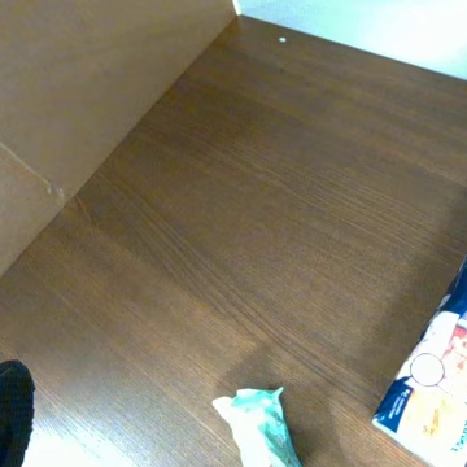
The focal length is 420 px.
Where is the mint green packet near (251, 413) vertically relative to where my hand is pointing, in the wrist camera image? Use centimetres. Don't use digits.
Down: twenty-four centimetres

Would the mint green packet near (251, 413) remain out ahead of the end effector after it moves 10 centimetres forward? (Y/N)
Y

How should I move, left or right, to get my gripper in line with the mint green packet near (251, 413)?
Left

